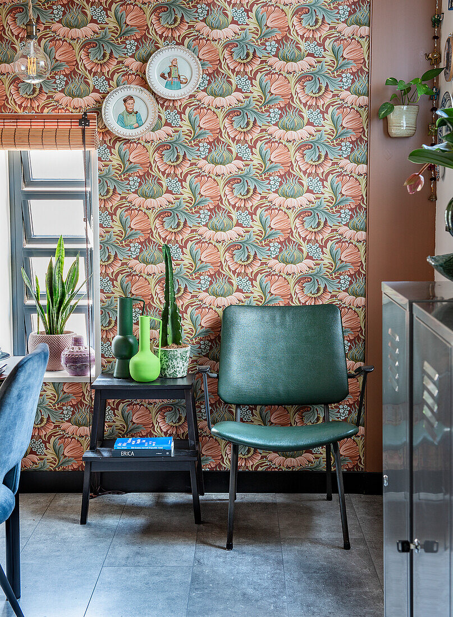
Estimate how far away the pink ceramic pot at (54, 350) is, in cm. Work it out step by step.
Edges: (29, 333), (76, 333)
True size ≈ 26.0 cm
Size in pixels = 76 - 29 = 47 px
Focal length ≈ 590 px
Distance = focal length × true size / size in pixels = 590 × 26.0 / 47 = 326.4 cm
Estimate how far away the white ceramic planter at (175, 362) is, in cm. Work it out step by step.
Edges: (174, 345), (174, 377)
True size ≈ 15.9 cm
Size in pixels = 377 - 345 = 32 px
Distance = focal length × true size / size in pixels = 590 × 15.9 / 32 = 293.2 cm
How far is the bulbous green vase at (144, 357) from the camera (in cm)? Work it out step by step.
Edges: (146, 315), (144, 382)
True size ≈ 31.7 cm
Size in pixels = √((146 - 144)² + (382 - 315)²) = 67 px
Distance = focal length × true size / size in pixels = 590 × 31.7 / 67 = 279.1 cm
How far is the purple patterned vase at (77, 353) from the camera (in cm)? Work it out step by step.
Edges: (77, 335), (77, 376)
True size ≈ 22.0 cm
Size in pixels = 376 - 335 = 41 px
Distance = focal length × true size / size in pixels = 590 × 22.0 / 41 = 316.6 cm
